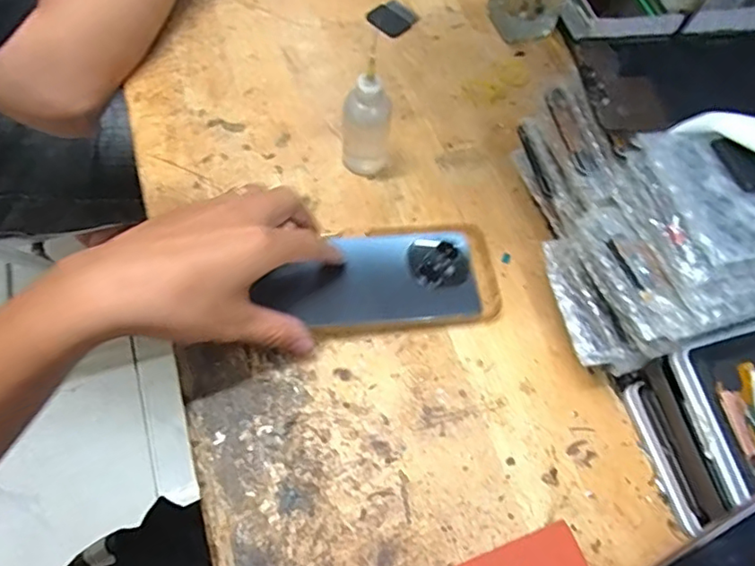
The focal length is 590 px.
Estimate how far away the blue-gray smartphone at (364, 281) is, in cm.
42.4
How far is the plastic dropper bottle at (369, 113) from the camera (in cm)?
44.0
